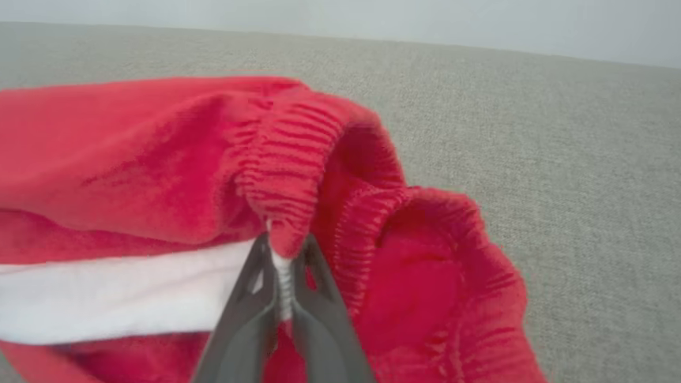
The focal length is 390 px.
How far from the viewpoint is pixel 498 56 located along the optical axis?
276 mm

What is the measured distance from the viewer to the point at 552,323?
123mm

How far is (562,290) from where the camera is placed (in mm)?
132

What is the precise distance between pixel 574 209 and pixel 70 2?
66.6 cm

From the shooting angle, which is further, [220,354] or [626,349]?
[626,349]

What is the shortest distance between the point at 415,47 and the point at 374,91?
0.079 meters

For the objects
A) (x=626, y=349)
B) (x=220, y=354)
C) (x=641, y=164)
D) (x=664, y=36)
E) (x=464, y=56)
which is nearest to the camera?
(x=220, y=354)

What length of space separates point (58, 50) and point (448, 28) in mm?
370

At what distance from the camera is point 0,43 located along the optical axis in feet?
1.015

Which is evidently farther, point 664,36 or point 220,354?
point 664,36

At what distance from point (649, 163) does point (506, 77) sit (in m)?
0.092

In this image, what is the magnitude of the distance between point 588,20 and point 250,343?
46.1 centimetres

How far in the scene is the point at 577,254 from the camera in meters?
0.143

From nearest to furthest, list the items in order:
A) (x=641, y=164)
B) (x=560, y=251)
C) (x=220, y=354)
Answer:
1. (x=220, y=354)
2. (x=560, y=251)
3. (x=641, y=164)

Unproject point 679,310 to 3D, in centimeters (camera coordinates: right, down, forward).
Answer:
(10.8, 3.8, 12.8)

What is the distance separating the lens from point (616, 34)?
405 mm

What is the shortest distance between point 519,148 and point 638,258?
0.068 metres

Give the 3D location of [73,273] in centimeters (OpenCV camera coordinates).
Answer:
(-8.7, 2.6, 11.6)

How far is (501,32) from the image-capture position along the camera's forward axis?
0.433m

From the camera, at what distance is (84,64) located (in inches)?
10.44

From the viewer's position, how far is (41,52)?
0.934ft

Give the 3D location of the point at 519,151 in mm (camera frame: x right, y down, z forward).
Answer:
(81, -18, 188)

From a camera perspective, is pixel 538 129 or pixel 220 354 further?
pixel 538 129
